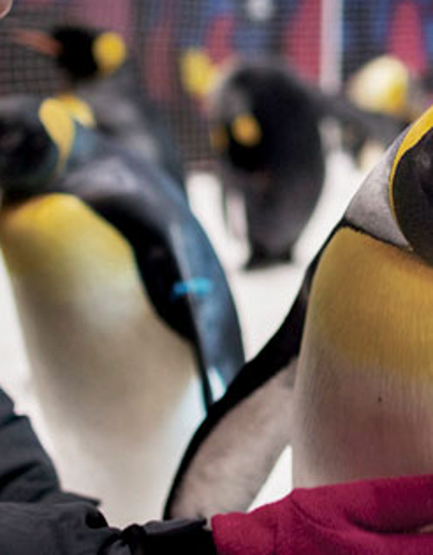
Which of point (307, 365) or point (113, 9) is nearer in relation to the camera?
point (307, 365)

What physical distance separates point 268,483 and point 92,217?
0.43 metres

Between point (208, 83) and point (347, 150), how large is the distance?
2.74 feet

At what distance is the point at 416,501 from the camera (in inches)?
26.0

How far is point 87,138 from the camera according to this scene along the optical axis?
55.6 inches

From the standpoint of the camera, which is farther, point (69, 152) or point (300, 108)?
point (300, 108)

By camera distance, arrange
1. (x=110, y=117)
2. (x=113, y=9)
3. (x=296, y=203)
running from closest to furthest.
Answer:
(x=110, y=117)
(x=296, y=203)
(x=113, y=9)

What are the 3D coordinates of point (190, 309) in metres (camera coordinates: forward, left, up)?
(1.30, 0.03, -0.04)

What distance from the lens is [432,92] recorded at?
4.07 meters

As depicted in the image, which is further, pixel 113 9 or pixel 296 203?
pixel 113 9

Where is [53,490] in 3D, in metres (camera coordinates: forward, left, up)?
(0.95, 0.13, -0.17)

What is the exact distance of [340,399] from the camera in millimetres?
783

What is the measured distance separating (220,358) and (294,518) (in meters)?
0.64

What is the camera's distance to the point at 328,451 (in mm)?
801

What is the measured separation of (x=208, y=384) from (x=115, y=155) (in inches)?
12.9

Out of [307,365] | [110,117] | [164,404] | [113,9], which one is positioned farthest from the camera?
[113,9]

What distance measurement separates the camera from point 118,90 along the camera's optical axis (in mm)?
2327

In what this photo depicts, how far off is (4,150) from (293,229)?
1468mm

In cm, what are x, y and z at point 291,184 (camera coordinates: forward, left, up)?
(272, -18, 22)

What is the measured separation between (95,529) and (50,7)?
9.05ft

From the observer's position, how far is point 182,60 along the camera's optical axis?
391 cm

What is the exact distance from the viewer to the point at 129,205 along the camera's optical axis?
4.42ft

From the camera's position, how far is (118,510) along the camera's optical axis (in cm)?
133
